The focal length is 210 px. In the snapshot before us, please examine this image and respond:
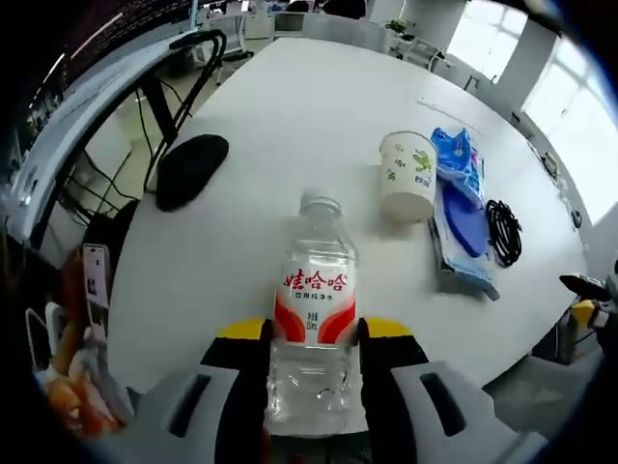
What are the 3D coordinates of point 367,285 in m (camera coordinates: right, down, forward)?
(0.045, 0.048, 0.168)

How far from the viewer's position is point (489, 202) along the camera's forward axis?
0.23 metres

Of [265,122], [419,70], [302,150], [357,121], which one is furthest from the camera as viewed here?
[419,70]

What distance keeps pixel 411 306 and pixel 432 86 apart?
2.551 ft

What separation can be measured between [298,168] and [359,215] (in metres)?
0.08

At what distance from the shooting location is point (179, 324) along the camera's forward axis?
0.13 m

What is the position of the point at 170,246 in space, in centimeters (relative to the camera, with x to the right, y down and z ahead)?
(-13.7, 1.5, 15.8)

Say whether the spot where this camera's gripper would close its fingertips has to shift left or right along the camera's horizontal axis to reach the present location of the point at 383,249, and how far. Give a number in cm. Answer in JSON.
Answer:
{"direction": "right", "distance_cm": 6.8}

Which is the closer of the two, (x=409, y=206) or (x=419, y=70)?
(x=409, y=206)

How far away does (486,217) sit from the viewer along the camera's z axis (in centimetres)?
21.9

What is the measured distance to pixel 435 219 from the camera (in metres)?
0.19

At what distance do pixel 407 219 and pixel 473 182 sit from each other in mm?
146

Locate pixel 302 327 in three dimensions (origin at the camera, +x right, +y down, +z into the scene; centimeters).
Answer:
(-0.6, 4.7, 9.2)

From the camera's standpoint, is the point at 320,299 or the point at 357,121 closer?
the point at 320,299

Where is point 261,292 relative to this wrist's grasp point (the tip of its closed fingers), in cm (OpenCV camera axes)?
(-4.0, -0.1, 3.0)

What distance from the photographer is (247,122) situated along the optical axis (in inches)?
9.83

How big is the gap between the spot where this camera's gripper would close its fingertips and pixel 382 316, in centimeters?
7.2

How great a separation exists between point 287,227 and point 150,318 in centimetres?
15.8

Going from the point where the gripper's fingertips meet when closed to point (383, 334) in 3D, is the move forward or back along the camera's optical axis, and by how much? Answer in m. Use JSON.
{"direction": "back", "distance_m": 0.041}

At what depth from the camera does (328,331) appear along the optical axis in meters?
0.09

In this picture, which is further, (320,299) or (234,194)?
(234,194)

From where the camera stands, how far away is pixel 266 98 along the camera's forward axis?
11.36 inches

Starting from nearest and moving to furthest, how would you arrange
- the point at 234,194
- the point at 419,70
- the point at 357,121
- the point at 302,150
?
the point at 234,194
the point at 302,150
the point at 357,121
the point at 419,70

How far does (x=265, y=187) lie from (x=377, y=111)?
260 millimetres

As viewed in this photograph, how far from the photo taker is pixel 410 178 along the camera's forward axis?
0.16 meters

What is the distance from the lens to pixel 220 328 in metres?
0.14

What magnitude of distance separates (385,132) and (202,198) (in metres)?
0.27
